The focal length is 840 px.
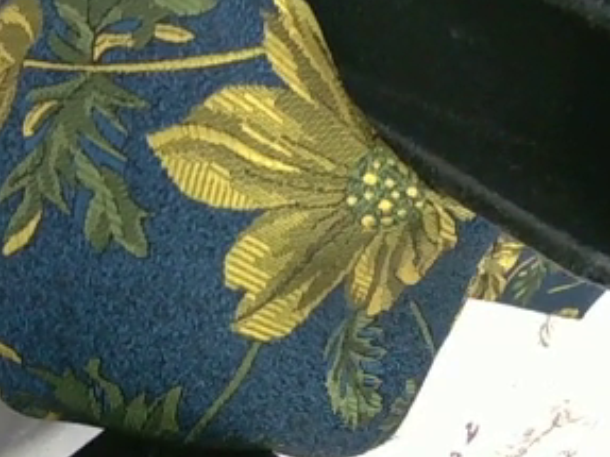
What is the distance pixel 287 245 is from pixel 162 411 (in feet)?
0.07

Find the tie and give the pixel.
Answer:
(156, 217)

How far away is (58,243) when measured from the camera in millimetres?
85

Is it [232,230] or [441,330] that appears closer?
[232,230]

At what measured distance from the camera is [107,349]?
0.282 ft

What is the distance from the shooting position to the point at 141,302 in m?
0.09

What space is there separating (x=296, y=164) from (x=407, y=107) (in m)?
0.01

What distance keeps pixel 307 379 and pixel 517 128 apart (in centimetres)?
3.6

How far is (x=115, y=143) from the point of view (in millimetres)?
86

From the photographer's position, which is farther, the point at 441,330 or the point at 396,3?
the point at 441,330

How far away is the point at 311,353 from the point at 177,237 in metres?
0.02

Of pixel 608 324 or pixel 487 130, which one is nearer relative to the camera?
pixel 487 130

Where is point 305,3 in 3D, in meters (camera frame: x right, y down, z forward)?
(0.000, -0.025, 0.093)

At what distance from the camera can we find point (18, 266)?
0.280 feet

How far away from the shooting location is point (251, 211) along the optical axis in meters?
0.09

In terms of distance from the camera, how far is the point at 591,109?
8.6 centimetres

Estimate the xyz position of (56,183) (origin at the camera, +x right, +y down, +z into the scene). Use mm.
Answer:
(-26, -5, 85)

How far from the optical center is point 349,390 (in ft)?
0.33
